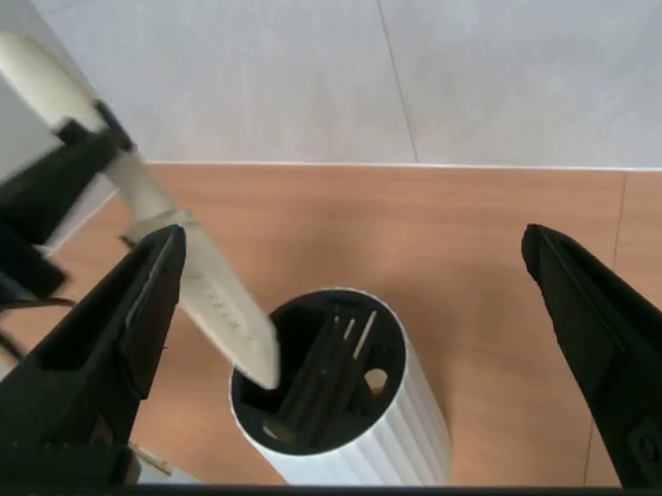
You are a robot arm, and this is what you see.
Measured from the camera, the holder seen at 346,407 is 32.6 cm away.
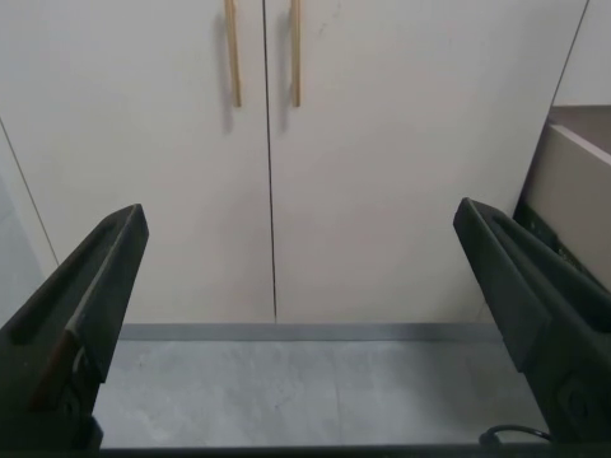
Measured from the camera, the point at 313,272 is 76.0 cm away.
